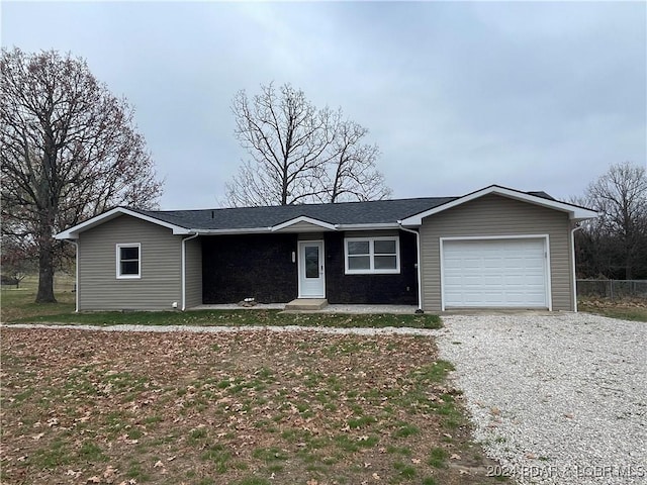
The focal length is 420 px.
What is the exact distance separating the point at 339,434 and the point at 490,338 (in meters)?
5.44

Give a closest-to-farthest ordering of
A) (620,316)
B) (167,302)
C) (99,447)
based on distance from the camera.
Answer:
(99,447)
(620,316)
(167,302)

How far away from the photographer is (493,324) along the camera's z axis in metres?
10.0

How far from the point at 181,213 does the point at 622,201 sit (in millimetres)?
23593

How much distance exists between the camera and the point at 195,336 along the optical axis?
31.3 ft

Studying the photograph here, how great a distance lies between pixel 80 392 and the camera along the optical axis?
5750 mm

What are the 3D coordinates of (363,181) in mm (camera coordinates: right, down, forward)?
(3015, -4617, 31781)

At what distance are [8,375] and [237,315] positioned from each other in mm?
6204

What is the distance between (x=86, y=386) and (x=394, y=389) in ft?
14.3

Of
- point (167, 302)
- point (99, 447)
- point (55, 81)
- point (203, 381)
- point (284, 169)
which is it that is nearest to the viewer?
point (99, 447)

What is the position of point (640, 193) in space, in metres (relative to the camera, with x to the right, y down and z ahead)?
(17.63, -2.73, 23.42)

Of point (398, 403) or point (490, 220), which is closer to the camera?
point (398, 403)

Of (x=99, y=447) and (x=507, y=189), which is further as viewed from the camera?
(x=507, y=189)

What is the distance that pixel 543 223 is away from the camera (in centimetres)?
1180

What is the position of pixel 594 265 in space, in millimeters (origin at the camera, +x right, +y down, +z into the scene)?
(13691, 1147, 21234)

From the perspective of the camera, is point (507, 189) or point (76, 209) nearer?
point (507, 189)

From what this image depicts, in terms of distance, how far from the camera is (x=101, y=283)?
14812 mm

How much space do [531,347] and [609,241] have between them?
17.4 meters

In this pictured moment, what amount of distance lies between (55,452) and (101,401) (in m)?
1.47

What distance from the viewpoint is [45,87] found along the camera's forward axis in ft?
61.3

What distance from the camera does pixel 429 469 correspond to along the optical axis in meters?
3.35

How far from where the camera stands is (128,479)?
334 cm

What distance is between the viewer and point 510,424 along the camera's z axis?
4227 millimetres
